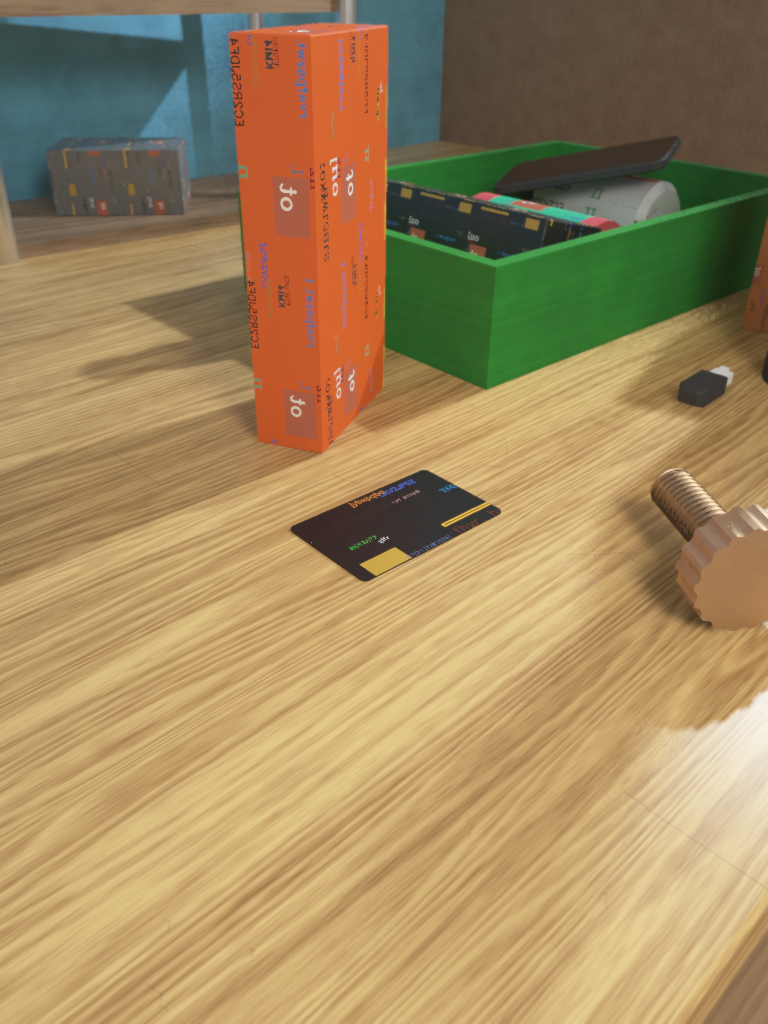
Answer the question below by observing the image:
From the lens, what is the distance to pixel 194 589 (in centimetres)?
35.5

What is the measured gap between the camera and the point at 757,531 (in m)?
0.31

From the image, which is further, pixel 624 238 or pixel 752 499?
pixel 624 238

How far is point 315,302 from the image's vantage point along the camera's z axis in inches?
16.28

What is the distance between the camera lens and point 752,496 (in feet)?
1.39

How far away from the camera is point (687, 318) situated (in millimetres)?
645

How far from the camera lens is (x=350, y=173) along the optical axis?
419mm

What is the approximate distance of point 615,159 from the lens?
2.349 ft

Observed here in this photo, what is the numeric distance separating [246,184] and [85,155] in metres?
0.51

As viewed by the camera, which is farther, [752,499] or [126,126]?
[126,126]

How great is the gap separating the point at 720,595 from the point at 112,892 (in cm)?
23.0

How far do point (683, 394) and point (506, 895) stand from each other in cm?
35.2

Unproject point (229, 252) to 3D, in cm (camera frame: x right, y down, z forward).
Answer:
(-13.9, -23.3, 78.2)

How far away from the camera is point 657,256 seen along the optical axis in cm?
59.8

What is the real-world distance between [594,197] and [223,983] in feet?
2.27

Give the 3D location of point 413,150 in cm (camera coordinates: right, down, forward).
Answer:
(4.2, -51.7, 124.4)

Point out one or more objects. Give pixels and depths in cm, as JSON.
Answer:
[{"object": "bolt", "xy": [717, 552], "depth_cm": 31.4}, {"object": "plug", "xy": [704, 386], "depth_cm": 50.8}]

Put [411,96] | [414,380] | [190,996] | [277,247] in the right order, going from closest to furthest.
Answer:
[190,996] < [277,247] < [414,380] < [411,96]
